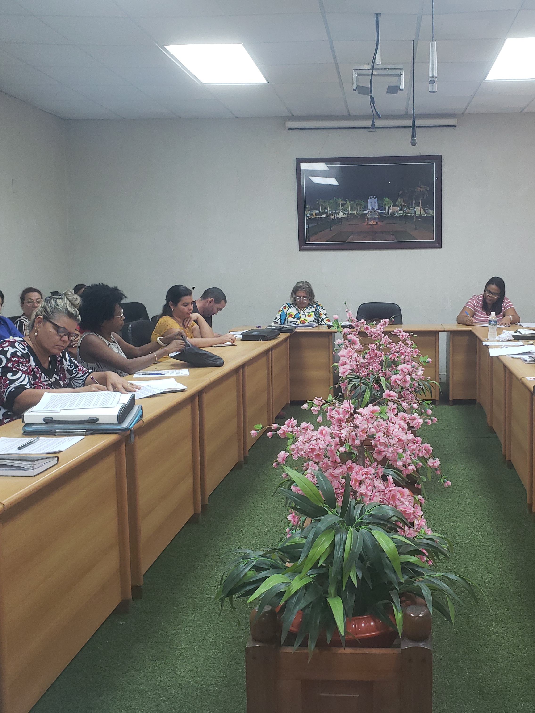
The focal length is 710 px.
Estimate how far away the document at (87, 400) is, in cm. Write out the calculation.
Edges: (39, 402), (126, 399)
True size ≈ 33.5 cm
Size in pixels = √((126 − 39)² + (402 − 399)²) = 87 px
Distance = focal length × true size ÷ size in pixels = 710 × 33.5 ÷ 87 = 273.4 cm
